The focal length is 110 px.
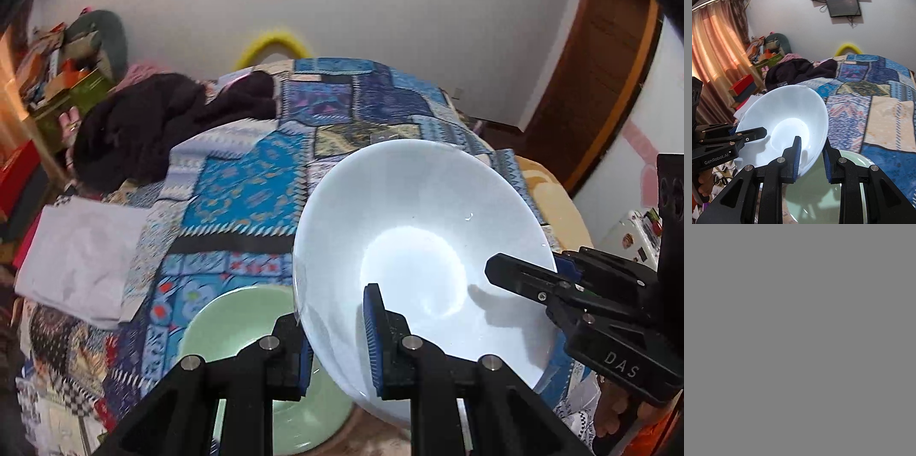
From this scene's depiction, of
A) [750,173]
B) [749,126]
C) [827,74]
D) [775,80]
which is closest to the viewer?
[750,173]

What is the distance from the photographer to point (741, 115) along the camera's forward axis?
0.729 metres

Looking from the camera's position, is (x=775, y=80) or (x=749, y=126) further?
(x=775, y=80)

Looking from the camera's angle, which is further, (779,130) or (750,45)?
(750,45)

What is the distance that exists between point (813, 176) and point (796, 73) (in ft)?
2.352

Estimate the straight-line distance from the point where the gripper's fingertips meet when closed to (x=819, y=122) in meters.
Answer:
0.028

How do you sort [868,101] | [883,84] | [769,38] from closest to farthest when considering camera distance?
[868,101] → [883,84] → [769,38]

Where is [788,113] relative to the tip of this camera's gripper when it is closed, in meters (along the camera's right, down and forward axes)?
(-0.034, -0.037, 0.048)

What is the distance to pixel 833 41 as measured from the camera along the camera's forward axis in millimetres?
1196

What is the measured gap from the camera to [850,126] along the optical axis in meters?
0.272

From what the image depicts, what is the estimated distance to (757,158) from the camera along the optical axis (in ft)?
0.468

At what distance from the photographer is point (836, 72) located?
655mm

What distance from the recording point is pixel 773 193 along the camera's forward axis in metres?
0.046

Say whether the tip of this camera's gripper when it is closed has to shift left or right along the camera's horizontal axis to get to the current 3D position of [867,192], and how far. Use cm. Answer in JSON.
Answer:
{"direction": "right", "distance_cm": 3.6}

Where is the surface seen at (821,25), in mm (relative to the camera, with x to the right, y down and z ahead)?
(220, -1182, 1088)

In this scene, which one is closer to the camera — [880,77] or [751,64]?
[880,77]

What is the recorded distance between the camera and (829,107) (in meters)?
0.378

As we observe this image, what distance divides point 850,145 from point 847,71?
21.42 inches

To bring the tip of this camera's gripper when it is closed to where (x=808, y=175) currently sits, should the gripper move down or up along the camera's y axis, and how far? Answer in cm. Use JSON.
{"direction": "down", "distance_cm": 10.5}

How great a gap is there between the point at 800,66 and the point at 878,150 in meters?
0.779

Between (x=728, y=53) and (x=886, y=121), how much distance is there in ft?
6.565

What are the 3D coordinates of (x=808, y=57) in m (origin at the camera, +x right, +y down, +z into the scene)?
(0.066, -0.890, 1.567)

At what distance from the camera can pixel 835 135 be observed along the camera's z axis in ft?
0.904

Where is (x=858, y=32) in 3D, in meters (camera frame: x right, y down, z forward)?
(0.677, -1.021, 0.937)

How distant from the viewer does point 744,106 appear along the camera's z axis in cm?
79.4

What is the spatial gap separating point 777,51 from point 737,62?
70.8 centimetres

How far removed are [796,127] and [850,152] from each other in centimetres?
13.3
